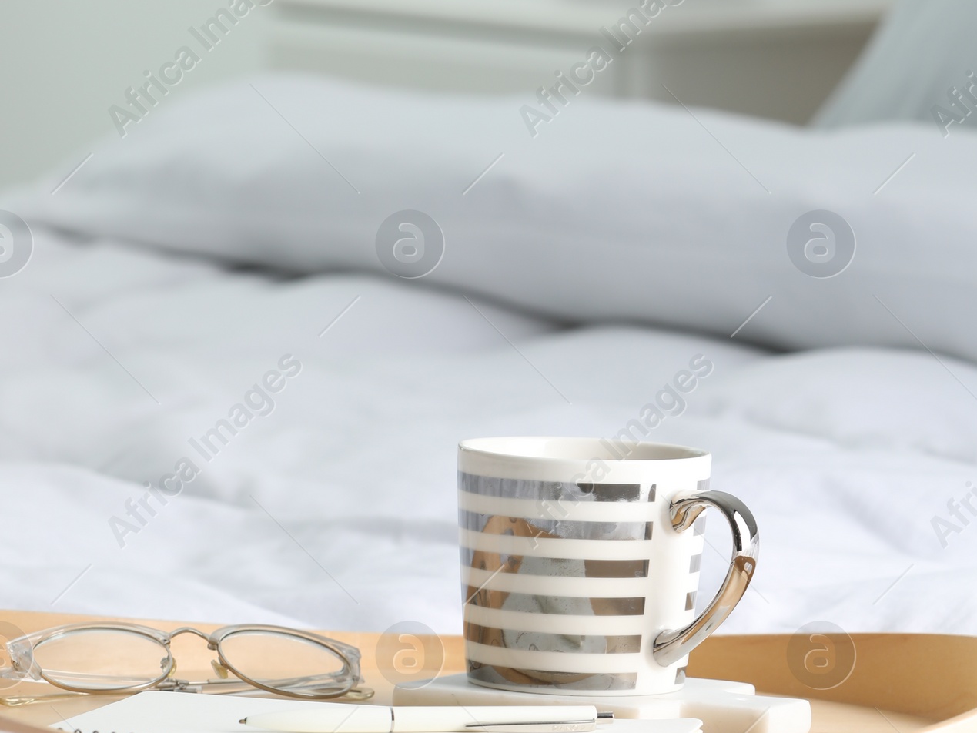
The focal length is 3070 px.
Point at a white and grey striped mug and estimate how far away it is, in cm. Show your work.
Position in the image: (588, 562)
Edge pixels: (462, 551), (751, 573)
Size in pixels = sqrt((751 - 462)^2 + (573 - 551)^2) = 290 px
Real size: about 9.4 cm
Distance = focal length * real size / size in pixels = 3070 * 9.4 / 290 = 99.5 cm
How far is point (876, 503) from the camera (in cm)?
138.8
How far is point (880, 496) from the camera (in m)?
1.392
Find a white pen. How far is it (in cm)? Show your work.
Position in the image: (419, 719)
Edge pixels: (242, 719), (597, 719)
Size in pixels = 597 - 242 = 355 px
Real size: about 10.9 cm
Distance = focal length * real size / size in pixels = 3070 * 10.9 / 355 = 94.3 cm
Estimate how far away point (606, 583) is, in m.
0.995
